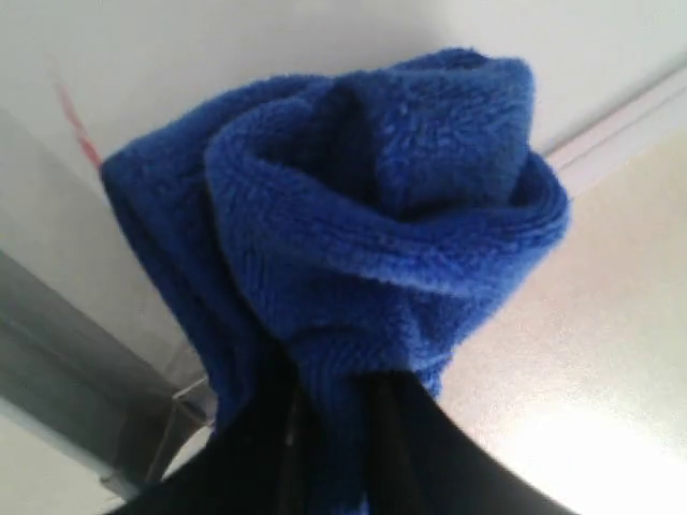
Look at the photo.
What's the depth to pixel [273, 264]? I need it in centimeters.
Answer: 9.2
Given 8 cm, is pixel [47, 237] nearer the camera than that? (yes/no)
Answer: no
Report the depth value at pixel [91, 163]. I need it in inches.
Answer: 4.7
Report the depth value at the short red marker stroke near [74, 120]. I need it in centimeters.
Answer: 11.3
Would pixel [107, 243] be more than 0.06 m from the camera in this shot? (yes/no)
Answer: yes
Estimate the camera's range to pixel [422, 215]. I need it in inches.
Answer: 3.7
